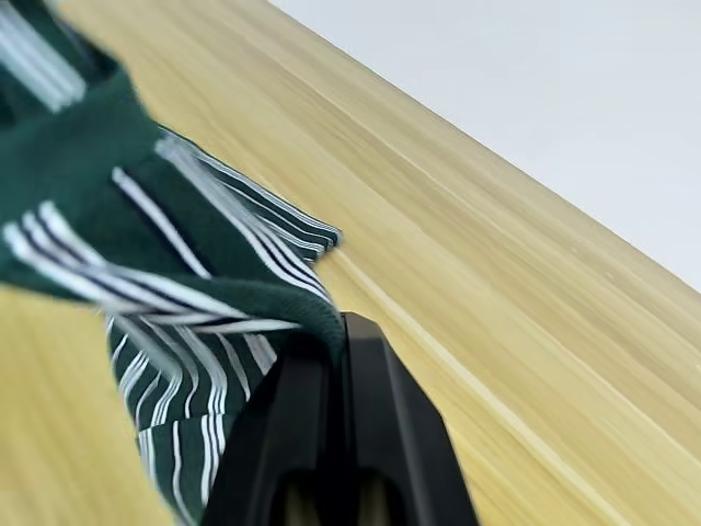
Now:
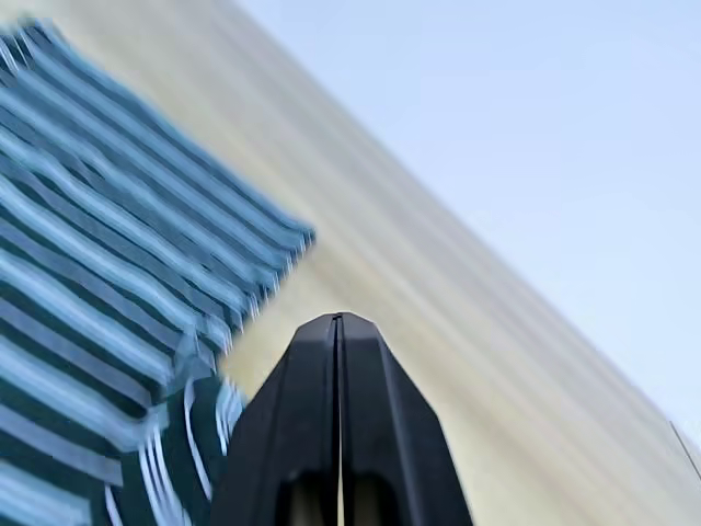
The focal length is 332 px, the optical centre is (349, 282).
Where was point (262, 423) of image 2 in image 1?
on the gripper
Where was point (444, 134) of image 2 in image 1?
[498, 192]
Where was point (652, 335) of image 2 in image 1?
out of view
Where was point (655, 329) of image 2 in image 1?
out of view
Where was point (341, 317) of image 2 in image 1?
on the gripper
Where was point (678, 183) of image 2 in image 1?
out of view
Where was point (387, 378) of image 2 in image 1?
on the gripper
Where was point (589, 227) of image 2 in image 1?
out of view
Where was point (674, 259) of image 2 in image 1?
out of view
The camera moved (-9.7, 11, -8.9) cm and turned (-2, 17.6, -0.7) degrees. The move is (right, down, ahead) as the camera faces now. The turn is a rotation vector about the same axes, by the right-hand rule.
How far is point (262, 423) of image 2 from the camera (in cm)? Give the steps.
Match in image 1: it moves with the camera, so can't triangulate
Estimated depth ≈ 6.2 cm
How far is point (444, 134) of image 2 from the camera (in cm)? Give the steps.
Match in image 1: (498, 192)
Lens distortion: small
Without the rotation = (498, 192) rotated by (2, -17.6, 0.7) degrees = (389, 188)
Disparity in x = 389 - 444 = -55 px
Pixels from centre = 389 - 349 = 40 px
Depth = (focal length · move right - pixels from centre · move ahead) / disparity = (332 · (-9.7) - 40 · (-8.9)) / (-55) = (-3220.4 - (-356)) / (-55) = -2864.4 / (-55) = 52.1 cm
